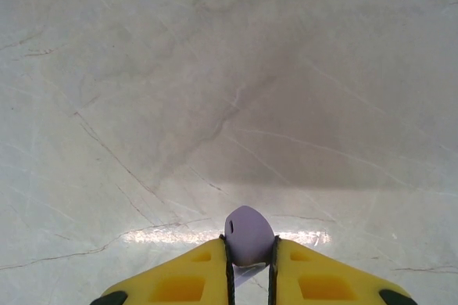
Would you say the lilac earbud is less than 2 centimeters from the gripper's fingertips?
yes
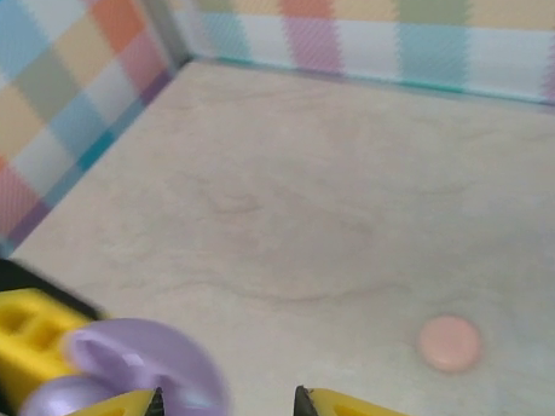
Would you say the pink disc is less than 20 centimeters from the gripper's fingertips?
no
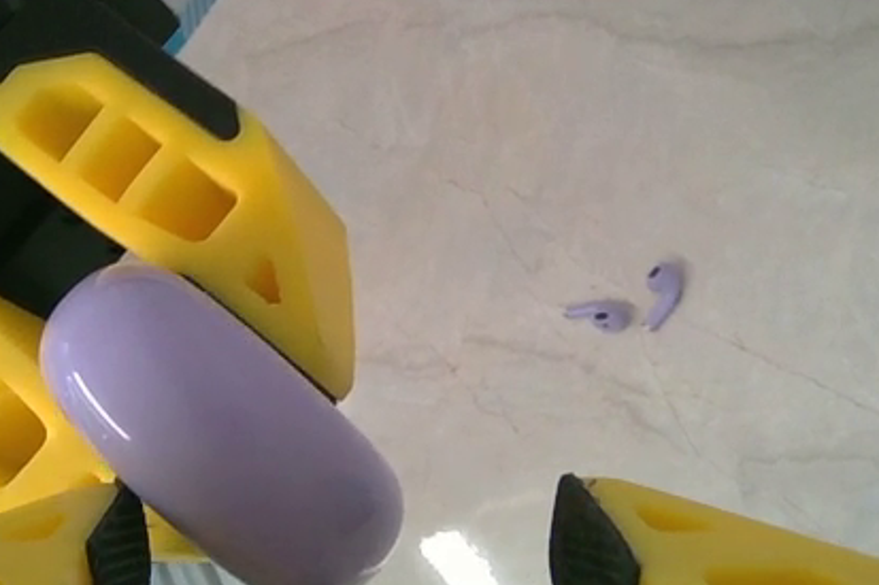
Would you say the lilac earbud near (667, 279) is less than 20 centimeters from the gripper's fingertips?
no
